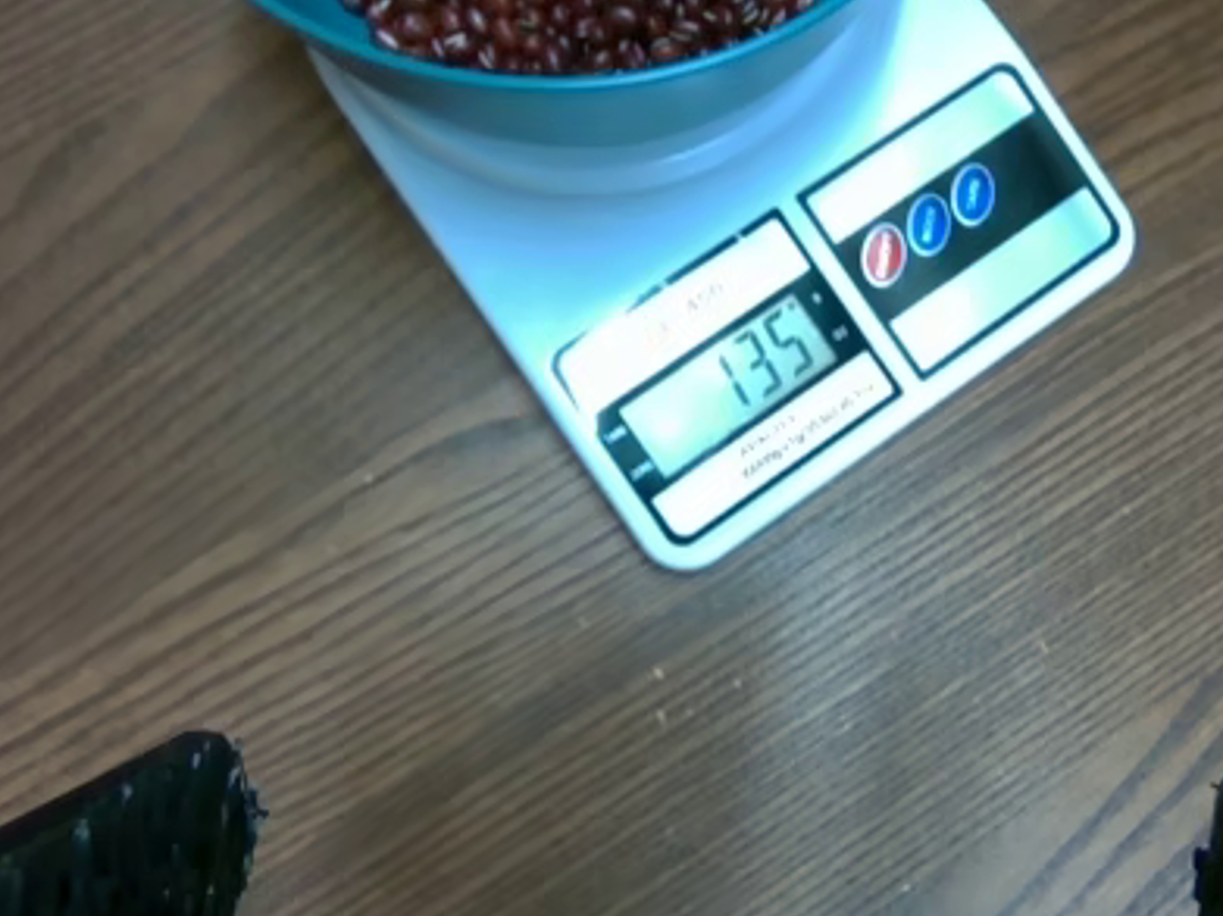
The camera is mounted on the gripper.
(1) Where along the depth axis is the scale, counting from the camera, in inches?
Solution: 9.8 inches.
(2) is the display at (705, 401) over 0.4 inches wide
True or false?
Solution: True.
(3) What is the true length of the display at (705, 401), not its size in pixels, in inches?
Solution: 2.0 inches.
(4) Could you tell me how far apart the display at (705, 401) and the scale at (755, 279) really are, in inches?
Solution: 1.3 inches.
